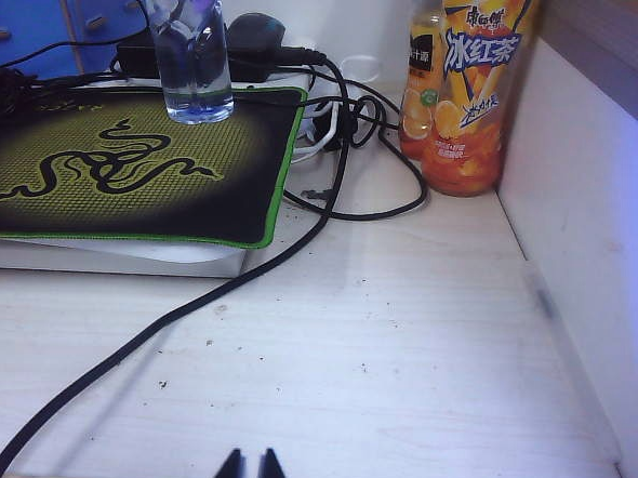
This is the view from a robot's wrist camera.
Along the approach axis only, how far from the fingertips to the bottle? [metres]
0.34 meters.
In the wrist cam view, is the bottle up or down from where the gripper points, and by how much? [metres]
Up: 0.01 meters.
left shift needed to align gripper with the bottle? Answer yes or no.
Yes.
